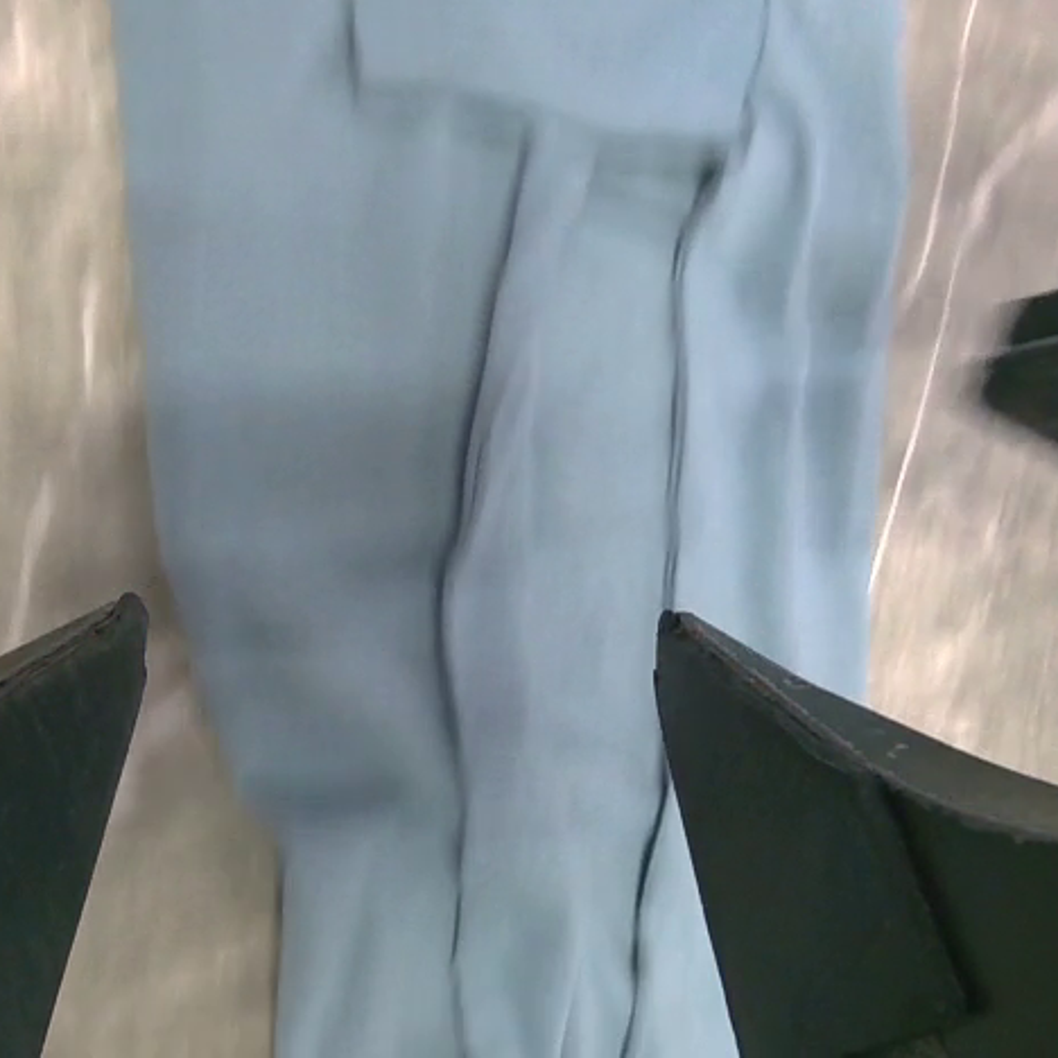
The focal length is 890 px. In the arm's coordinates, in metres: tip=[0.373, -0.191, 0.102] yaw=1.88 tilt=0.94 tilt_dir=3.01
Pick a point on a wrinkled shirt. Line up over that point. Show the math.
Wrinkled shirt: at (482, 426)
Spot straight below the gripper: (242, 570)
Offset right in the picture ≈ 0.069 m
Offset up in the picture ≈ 0.038 m
Picture right, in the arm's axes = (cos(yaw), sin(yaw)) = (cos(1.88), sin(1.88)) = (-0.304, 0.953)
Picture up, in the arm's axes = (-sin(yaw), cos(yaw)) = (-0.953, -0.304)
Move = offset right × picture right + offset up × picture up = 0.069 × (-0.304, 0.953) + 0.038 × (-0.953, -0.304) = (-0.057, 0.054) m
Target = tip + move = (0.373, -0.191) + (-0.057, 0.054) = (0.316, -0.137) m
Length of the move = √((-0.057)² + 0.054²) = 0.079 m
Lined up to begin with (within 0.02 m)? 0.079 ≥ 0.02, so no
